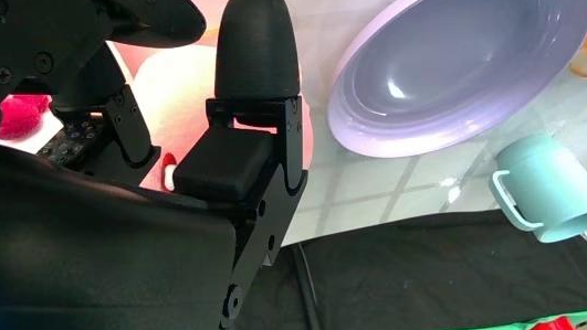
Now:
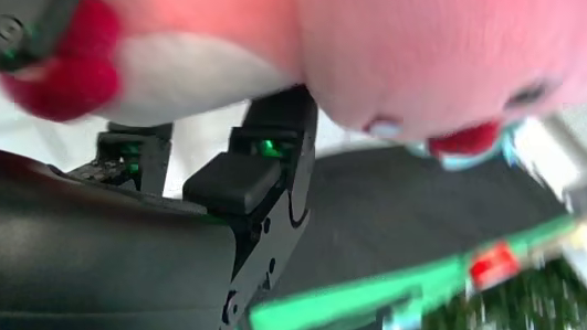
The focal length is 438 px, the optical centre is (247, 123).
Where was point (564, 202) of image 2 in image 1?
out of view
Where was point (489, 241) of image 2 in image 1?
[551, 311]
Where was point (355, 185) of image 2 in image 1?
[425, 244]
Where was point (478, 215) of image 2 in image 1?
[540, 285]
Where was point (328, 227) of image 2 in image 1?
[400, 279]
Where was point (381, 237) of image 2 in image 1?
[448, 295]
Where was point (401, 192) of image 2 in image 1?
[468, 255]
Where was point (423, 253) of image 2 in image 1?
[487, 314]
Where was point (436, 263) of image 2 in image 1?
[498, 325]
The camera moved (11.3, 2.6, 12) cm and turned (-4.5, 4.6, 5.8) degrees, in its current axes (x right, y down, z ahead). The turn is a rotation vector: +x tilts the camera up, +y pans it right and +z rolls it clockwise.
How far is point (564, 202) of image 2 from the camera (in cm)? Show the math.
Match in image 1: out of view, so can't triangulate
Depth by eye ≈ 88.3 cm
